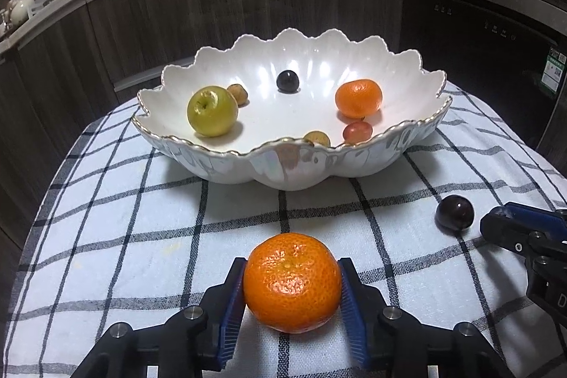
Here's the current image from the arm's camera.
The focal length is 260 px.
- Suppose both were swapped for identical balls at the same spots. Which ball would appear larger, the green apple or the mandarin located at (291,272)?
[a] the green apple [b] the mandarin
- [b] the mandarin
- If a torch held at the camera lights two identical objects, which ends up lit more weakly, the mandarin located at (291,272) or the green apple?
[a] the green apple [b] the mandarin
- [a] the green apple
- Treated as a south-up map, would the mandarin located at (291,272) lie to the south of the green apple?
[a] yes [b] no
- [b] no
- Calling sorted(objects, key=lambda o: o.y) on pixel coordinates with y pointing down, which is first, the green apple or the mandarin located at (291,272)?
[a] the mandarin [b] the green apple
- [b] the green apple
